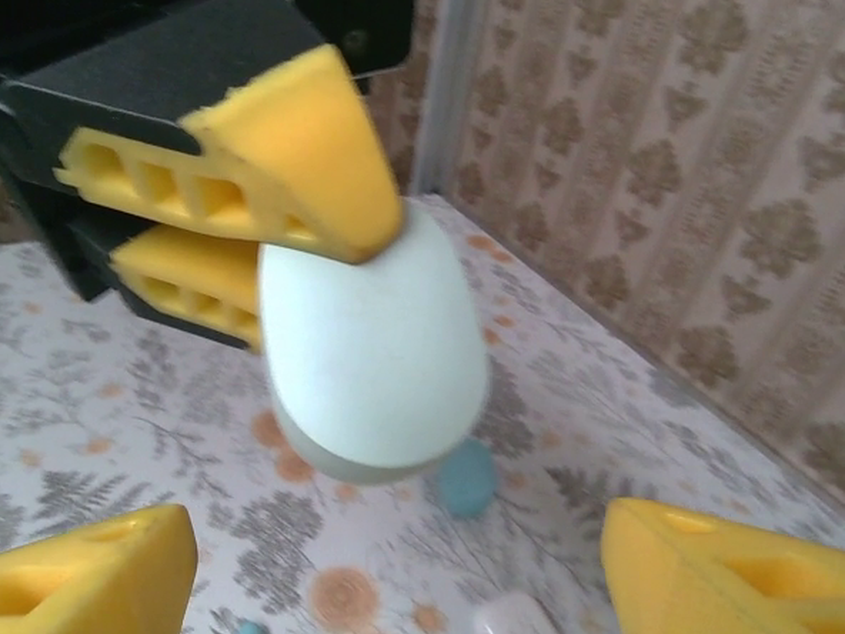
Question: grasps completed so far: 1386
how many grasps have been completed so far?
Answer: 1386 grasps have been completed so far.

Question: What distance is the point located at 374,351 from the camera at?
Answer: Somewhere near 95 mm.

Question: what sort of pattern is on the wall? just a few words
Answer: vertical stripes with brown floral motifs

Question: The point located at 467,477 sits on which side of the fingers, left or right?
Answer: Going by the photo, right.

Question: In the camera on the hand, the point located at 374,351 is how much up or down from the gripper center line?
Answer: Just 26 mm up.

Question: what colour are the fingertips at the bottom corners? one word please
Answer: yellow

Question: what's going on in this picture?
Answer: a black gripper with yellow fingers is holding a smooth, pale rounded object above a floral-patterned surface, with two more yellow fingertips at the bottom edge.

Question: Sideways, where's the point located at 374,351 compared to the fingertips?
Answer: 4 mm left to line up with the point located at 374,351.

